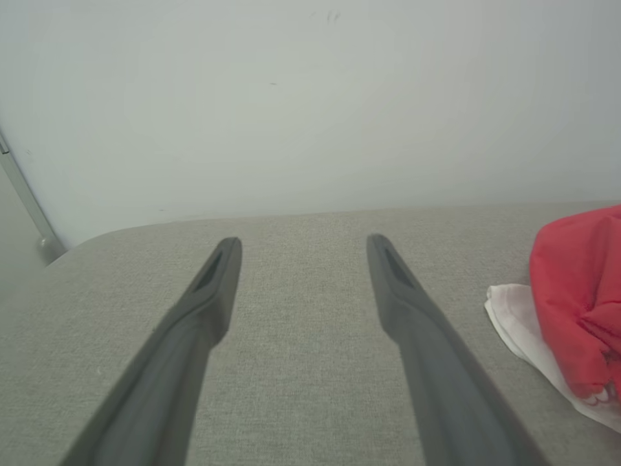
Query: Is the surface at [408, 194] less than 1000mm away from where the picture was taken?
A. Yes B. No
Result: A
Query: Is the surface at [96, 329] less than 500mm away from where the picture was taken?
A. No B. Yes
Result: B
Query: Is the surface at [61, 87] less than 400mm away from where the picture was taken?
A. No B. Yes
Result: A
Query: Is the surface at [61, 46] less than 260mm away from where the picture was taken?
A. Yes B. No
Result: B
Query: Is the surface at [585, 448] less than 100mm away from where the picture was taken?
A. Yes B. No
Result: B
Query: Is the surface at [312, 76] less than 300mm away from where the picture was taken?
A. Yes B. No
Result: B
